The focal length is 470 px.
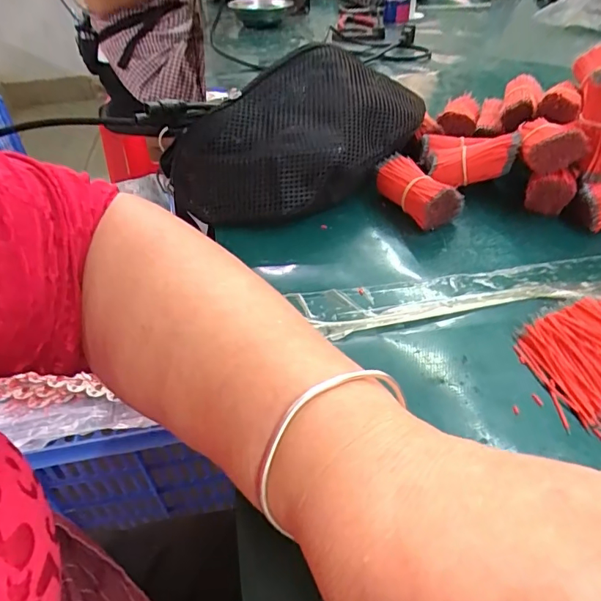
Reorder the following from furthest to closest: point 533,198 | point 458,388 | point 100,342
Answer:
1. point 533,198
2. point 458,388
3. point 100,342

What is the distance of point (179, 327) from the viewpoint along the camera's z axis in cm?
20.0

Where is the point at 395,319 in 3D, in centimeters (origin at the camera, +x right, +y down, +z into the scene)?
(6.0, 1.2, 29.6)

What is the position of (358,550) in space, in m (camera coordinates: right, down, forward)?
(0.016, 0.070, 0.131)

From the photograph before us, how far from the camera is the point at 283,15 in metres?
0.846

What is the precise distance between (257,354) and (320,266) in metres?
0.169

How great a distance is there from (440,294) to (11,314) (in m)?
0.248

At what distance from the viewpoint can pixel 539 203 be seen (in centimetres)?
37.2

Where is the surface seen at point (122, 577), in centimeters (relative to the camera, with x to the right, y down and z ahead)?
(-10.7, 16.8, 28.1)

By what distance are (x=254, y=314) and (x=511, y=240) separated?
0.809 ft

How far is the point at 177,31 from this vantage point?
1097 millimetres

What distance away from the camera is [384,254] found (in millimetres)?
346

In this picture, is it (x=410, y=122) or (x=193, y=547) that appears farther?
(x=410, y=122)

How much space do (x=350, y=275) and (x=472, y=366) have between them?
107 millimetres

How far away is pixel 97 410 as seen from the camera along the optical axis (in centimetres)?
59.5

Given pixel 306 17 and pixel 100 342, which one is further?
pixel 306 17

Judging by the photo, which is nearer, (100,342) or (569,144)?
(100,342)

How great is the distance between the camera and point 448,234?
1.190 feet

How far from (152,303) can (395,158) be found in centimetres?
25.7

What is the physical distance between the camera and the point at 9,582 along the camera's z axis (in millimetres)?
165

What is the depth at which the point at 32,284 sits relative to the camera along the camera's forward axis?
0.212m

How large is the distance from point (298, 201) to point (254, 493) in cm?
24.7

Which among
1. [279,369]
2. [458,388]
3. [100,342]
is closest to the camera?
[279,369]
